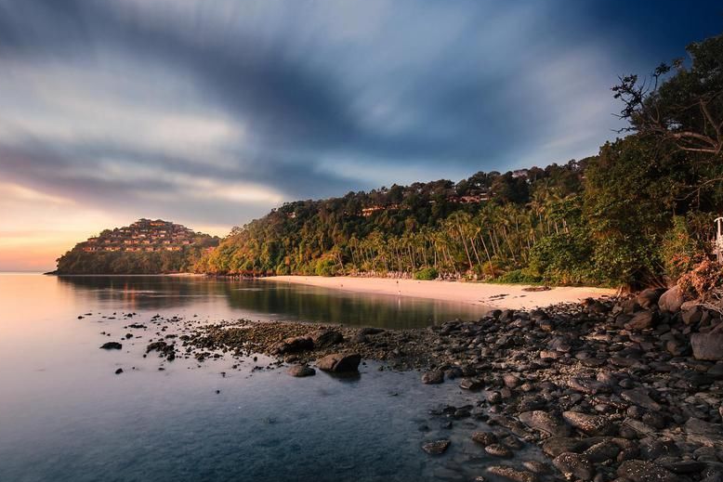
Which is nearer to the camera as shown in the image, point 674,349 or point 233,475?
point 233,475

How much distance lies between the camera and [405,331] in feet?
87.2

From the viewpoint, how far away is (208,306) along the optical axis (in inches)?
1910

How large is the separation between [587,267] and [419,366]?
90.3 ft

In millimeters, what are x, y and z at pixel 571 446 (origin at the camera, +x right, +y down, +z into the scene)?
(4292, 4244, 8819)

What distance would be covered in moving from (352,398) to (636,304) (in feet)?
61.9

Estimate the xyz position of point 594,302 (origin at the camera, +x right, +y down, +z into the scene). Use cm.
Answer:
(1529, 412, 2878)

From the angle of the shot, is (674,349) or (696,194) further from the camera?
(696,194)

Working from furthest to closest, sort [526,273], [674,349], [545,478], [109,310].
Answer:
[526,273], [109,310], [674,349], [545,478]

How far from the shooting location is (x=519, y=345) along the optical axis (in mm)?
19563

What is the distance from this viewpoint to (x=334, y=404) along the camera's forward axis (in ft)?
42.5

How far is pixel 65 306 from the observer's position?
50.5 m

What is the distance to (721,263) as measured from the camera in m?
23.2

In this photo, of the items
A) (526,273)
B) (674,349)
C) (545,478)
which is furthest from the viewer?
(526,273)

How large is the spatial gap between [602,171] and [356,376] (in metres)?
25.9

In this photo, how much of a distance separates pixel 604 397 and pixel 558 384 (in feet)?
5.45

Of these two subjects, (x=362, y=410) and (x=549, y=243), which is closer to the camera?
(x=362, y=410)

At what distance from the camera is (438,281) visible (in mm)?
74684

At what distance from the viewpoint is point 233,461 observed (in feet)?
30.6

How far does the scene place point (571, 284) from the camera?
4857 centimetres

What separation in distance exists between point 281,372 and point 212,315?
79.9 feet

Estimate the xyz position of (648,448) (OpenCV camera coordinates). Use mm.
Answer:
(5694, 4150, 8613)

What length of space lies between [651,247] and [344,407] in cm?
2565
